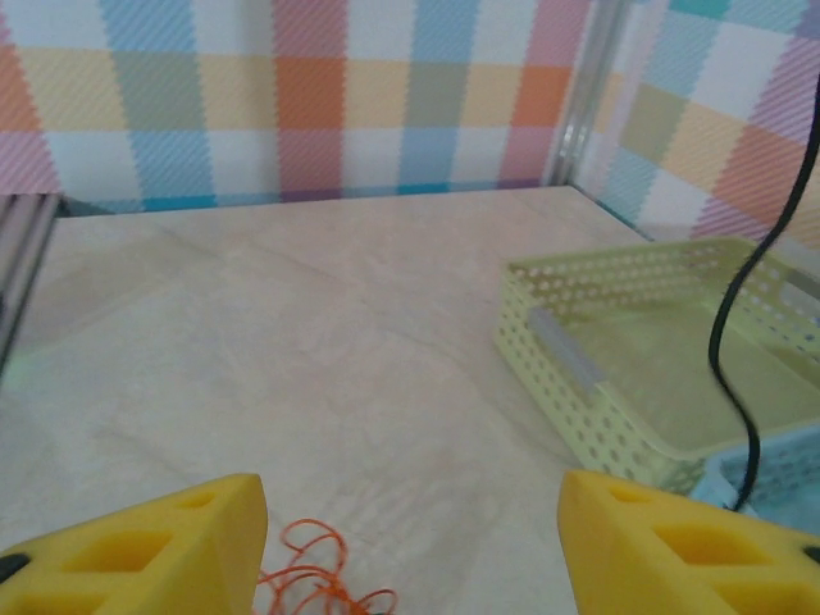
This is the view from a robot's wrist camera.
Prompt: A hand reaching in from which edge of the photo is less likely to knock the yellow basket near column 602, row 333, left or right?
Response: left

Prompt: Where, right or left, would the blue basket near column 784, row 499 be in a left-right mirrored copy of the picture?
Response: left

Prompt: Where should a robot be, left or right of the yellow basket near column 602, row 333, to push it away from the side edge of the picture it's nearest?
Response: right

